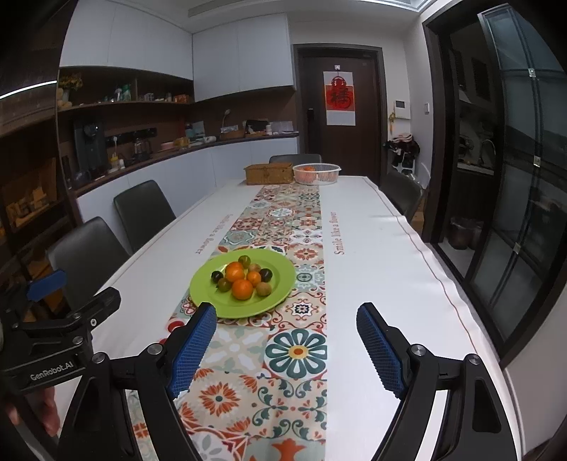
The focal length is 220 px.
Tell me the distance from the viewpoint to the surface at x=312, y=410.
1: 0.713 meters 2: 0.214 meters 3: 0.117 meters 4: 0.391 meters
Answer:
2: 0.214 meters
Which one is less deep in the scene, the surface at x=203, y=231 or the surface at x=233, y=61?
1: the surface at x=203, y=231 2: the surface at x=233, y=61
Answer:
1: the surface at x=203, y=231
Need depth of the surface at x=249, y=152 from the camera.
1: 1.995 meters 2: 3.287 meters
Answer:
1: 1.995 meters
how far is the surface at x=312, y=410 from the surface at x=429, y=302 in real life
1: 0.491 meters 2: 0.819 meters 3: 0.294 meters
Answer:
3: 0.294 meters
